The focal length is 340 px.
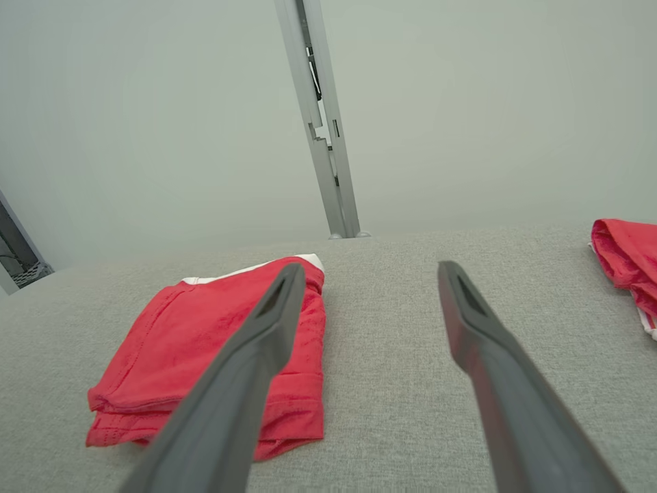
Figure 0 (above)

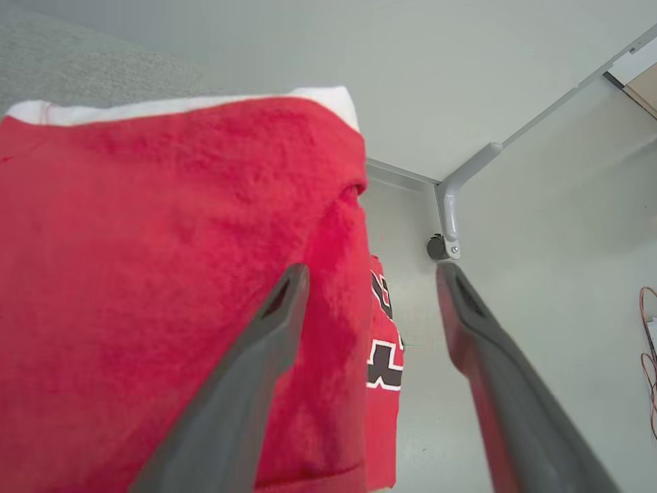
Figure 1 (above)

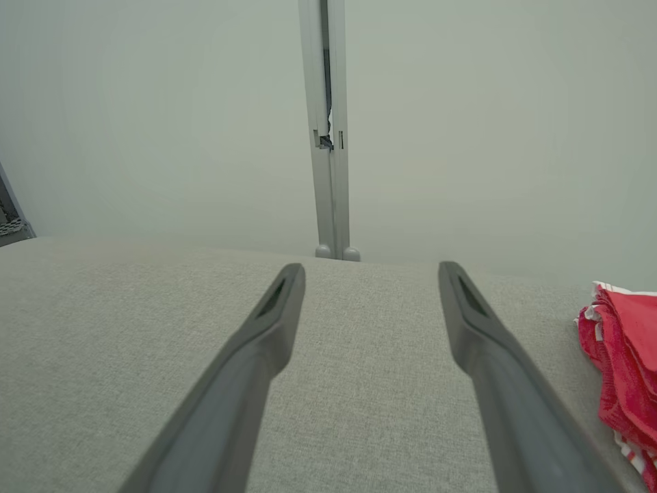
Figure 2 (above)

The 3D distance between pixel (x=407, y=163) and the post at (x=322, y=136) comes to 7.2 inches.
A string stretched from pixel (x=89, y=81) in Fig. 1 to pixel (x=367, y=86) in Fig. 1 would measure 17.8 inches.
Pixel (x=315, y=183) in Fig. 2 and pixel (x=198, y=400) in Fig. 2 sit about 27.5 inches from each other.
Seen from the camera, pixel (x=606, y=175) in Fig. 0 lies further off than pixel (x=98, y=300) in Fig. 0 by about 5.6 inches.
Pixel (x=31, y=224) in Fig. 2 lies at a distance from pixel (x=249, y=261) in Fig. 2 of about 40.5 inches.
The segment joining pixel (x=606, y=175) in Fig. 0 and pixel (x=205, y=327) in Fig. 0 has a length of 29.8 inches.
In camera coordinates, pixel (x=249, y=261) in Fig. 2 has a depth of 19.1 inches.
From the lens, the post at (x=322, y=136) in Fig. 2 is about 27.5 inches away.
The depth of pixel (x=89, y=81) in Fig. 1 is 8.5 inches.
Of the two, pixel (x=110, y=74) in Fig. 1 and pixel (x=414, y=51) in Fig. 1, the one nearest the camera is pixel (x=110, y=74) in Fig. 1.
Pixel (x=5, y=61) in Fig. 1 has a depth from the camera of 7.7 inches.
